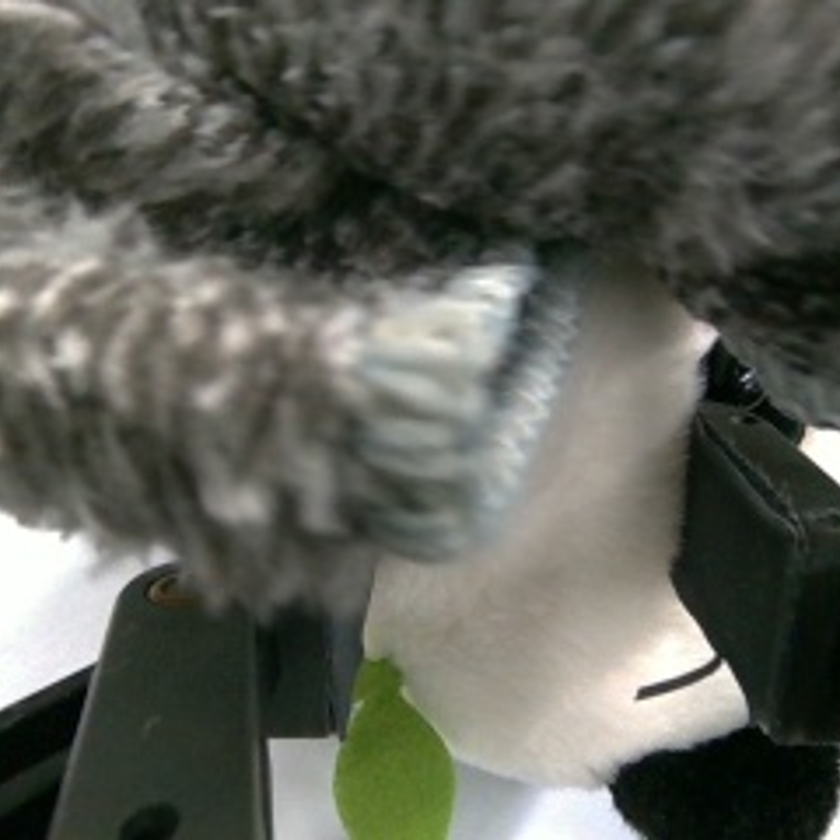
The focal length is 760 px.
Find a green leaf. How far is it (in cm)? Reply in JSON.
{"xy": [393, 764], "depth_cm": 9.9}
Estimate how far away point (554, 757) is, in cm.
9.7
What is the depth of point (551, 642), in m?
0.093
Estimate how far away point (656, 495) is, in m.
0.088
